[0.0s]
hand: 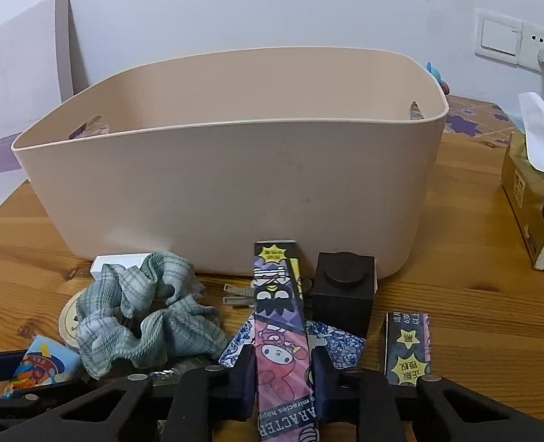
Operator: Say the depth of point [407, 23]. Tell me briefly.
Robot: Point [407, 23] appears at a camera distance of 503 mm.
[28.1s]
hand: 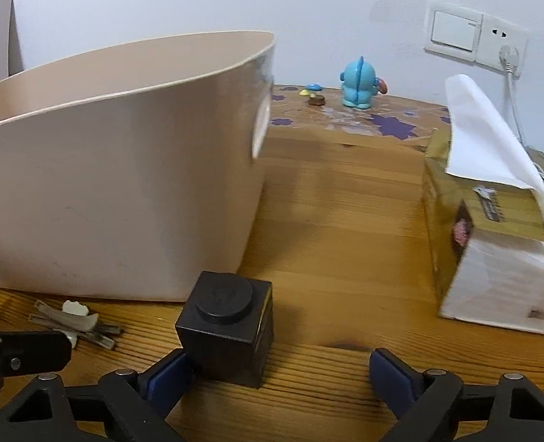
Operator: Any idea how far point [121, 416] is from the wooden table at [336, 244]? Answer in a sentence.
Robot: The segment joining point [121, 416] and the wooden table at [336, 244] has a length of 175 mm.
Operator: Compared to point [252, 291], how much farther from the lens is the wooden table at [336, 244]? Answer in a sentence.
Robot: Measured from the camera, the wooden table at [336, 244] sits behind point [252, 291] by 103 mm.
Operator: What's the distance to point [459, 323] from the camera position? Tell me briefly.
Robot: The depth of point [459, 323] is 167 mm.
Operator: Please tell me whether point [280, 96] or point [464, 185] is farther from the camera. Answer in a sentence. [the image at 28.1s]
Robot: From the camera's viewpoint, the farther of point [280, 96] and point [464, 185] is point [280, 96].
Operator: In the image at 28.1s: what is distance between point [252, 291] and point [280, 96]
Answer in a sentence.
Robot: The real-world distance between point [252, 291] and point [280, 96] is approximately 420 mm.
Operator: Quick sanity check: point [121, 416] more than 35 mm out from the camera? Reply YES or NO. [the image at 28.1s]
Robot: YES
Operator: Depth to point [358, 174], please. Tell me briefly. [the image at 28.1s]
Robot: Point [358, 174] lies at roughly 295 mm from the camera.
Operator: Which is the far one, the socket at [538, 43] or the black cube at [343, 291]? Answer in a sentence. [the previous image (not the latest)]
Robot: Comparing the socket at [538, 43] with the black cube at [343, 291], the object at greater depth is the socket.
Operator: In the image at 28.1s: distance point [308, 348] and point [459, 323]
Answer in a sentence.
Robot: The real-world distance between point [308, 348] and point [459, 323] is approximately 85 mm.
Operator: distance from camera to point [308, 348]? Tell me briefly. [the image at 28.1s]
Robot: Point [308, 348] lies at roughly 158 mm from the camera.
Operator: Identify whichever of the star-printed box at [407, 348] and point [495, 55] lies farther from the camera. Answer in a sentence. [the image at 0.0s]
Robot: When the star-printed box at [407, 348] and point [495, 55] are compared by camera distance, the farther is point [495, 55].
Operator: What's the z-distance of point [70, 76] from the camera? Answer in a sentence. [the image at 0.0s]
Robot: Seen from the camera, point [70, 76] lies at a depth of 621 mm.
